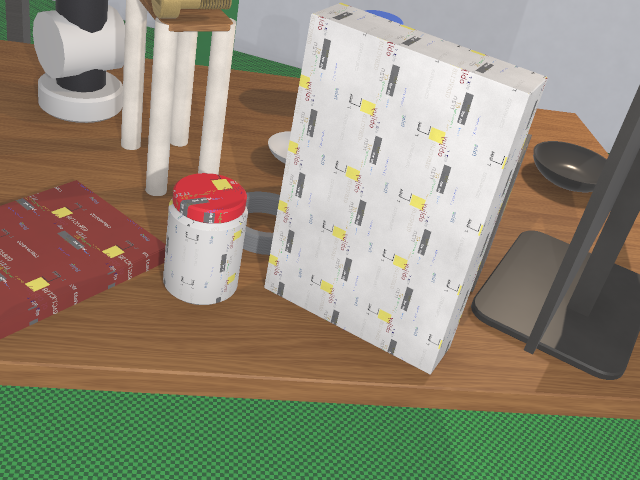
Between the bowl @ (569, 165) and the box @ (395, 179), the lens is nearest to the box.
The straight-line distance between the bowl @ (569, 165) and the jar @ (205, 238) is 26.5 inches.
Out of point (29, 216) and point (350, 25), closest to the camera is point (350, 25).
